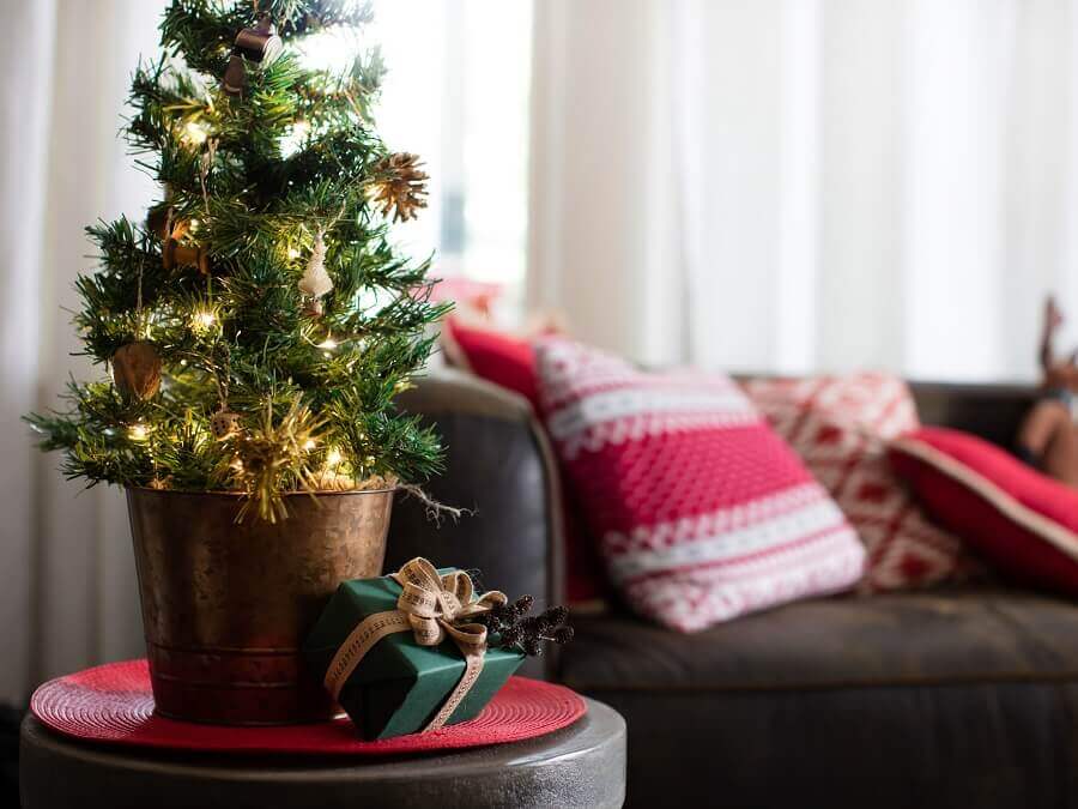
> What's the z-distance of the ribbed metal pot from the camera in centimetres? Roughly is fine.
About 120 centimeters from the camera.
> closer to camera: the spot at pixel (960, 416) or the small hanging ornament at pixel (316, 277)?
The small hanging ornament at pixel (316, 277) is closer.
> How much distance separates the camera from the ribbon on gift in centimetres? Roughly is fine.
I'd estimate 118 centimeters.
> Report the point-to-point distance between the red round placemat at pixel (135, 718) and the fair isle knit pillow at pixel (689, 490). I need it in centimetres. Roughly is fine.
Somewhere around 84 centimeters.
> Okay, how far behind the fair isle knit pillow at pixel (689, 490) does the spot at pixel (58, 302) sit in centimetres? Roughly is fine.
By about 34 centimeters.
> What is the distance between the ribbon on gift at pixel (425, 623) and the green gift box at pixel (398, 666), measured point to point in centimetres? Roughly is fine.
About 4 centimeters.
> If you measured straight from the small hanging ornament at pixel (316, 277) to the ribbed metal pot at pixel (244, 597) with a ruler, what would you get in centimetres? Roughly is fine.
roughly 23 centimeters
